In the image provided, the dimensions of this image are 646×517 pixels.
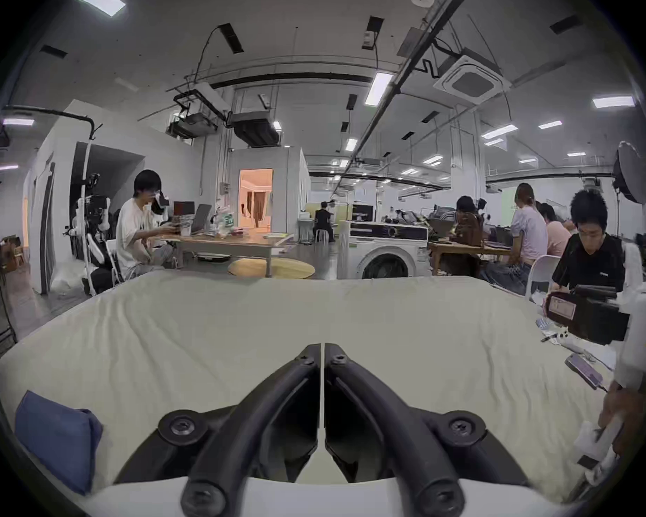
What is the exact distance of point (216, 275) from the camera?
0.921 metres

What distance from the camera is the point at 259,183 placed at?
241.67 inches

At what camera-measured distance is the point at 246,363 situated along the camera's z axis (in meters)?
0.358

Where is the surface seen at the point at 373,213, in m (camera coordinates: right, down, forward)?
(1.964, -1.730, 7.432)

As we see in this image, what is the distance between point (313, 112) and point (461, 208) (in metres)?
6.727

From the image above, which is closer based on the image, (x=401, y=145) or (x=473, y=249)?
(x=473, y=249)

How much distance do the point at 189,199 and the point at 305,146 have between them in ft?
15.842

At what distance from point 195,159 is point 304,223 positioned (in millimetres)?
4060

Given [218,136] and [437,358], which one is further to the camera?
[218,136]

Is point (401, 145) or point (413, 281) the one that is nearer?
point (413, 281)

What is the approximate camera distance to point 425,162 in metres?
6.889

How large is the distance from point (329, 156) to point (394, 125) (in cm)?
308.0

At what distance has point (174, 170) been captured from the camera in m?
3.983

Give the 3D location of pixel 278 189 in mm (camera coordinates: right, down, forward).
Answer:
(-1392, -2174, 5878)

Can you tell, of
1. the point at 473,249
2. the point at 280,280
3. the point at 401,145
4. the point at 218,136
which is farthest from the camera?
the point at 401,145

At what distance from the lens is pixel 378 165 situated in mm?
7647

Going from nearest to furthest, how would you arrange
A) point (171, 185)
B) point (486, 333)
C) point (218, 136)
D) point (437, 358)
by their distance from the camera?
point (437, 358)
point (486, 333)
point (171, 185)
point (218, 136)

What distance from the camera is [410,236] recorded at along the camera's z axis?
1.297 m

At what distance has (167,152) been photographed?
141.37 inches

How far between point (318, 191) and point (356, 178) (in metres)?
1.654

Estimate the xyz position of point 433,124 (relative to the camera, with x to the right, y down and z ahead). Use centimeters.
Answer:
(439.8, -527.6, 587.5)

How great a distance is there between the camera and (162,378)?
0.251 m

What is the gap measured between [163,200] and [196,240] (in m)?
2.728
